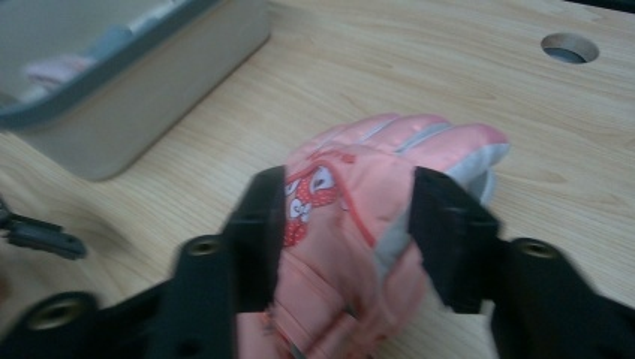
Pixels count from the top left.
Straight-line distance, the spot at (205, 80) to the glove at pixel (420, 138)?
approx. 220 millimetres
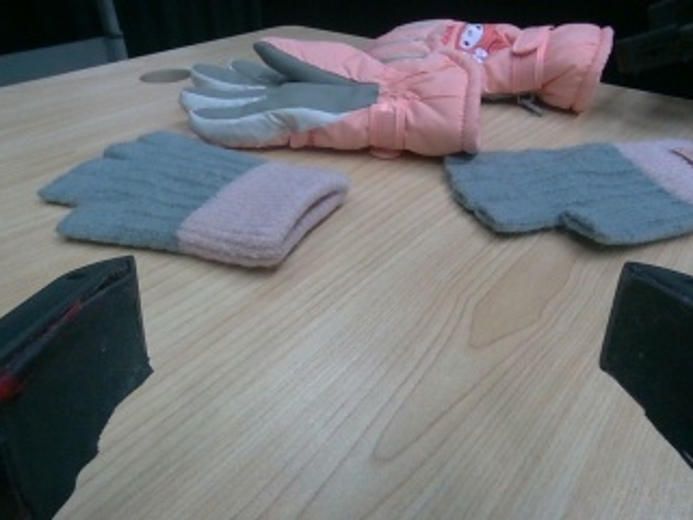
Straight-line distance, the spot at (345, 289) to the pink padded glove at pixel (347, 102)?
approx. 140 millimetres
